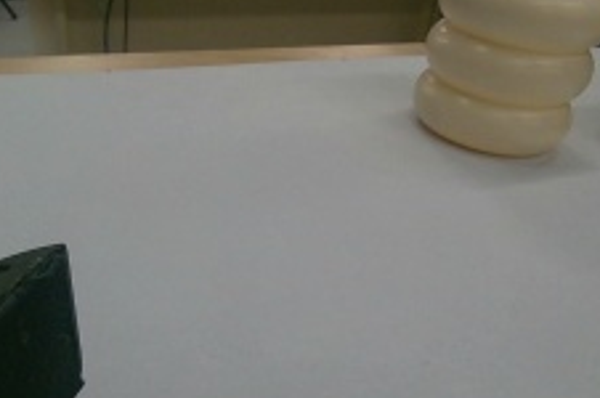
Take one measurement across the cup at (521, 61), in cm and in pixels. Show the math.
Actual span ≈ 9.9 cm
Edge pixels: (429, 39), (591, 79)
Span in pixels = √((591 - 429)² + (79 - 39)²) = 167 px
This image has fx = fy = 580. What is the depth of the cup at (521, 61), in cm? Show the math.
Distance = focal length · actual span / span in pixels = 580 · 9.9 / 167 = 34.4 cm
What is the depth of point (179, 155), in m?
0.318
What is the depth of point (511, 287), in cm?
25.2
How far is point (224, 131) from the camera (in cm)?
34.8
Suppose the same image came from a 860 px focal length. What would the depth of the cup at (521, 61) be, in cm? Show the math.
Distance = focal length · actual span / span in pixels = 860 · 9.9 / 167 = 51.0 cm
